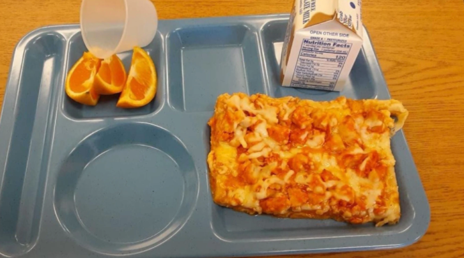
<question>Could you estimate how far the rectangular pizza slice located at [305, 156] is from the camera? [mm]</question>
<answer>Depth: 438 mm.</answer>
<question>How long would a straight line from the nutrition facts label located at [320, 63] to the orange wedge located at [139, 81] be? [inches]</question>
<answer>Roughly 7 in in a straight line.</answer>
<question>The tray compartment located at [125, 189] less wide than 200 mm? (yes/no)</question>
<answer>yes</answer>
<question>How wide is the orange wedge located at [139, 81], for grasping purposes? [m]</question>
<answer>Close to 0.03 m.</answer>
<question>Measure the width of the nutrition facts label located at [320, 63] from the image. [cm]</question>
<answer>About 5 cm.</answer>
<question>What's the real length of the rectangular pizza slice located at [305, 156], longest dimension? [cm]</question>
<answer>I'd put the rectangular pizza slice located at [305, 156] at 15 cm.</answer>
